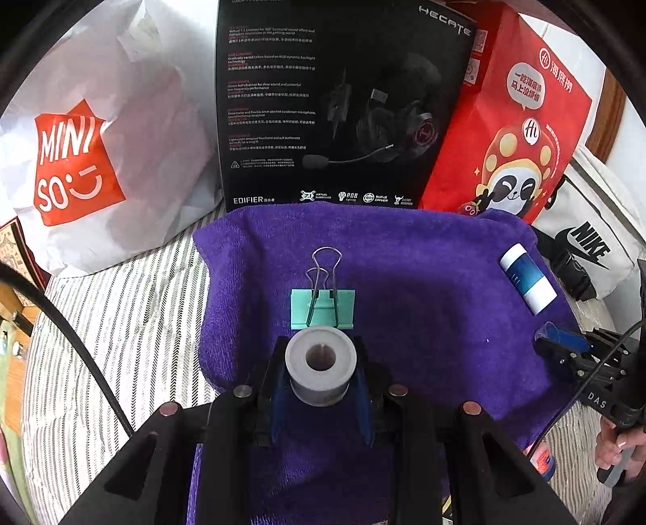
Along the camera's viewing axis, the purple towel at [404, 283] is 19 cm out.
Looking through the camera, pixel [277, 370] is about 9 cm away.
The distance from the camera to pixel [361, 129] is 18 cm.
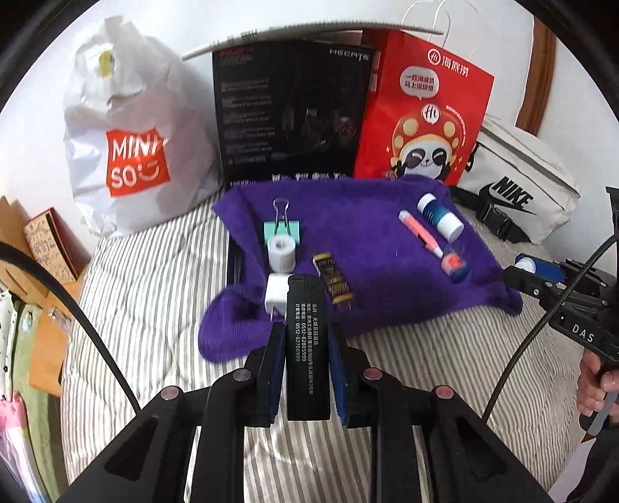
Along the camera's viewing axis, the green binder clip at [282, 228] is 27 cm out.
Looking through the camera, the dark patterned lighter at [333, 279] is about 24 cm away.
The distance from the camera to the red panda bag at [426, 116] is 28 cm.
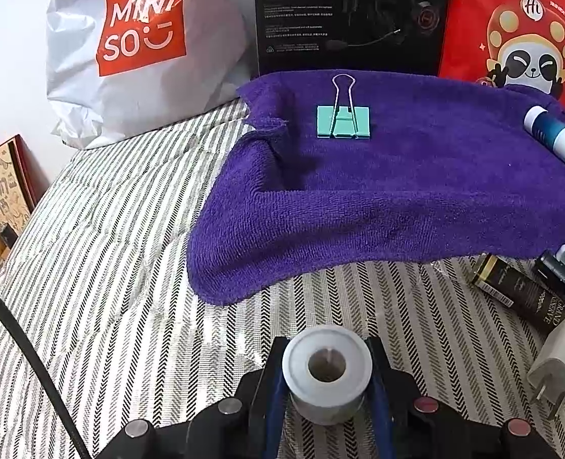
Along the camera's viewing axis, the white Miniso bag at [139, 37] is 21 cm out.
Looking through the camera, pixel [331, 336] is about 10 cm away.
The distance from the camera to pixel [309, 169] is 21 cm.
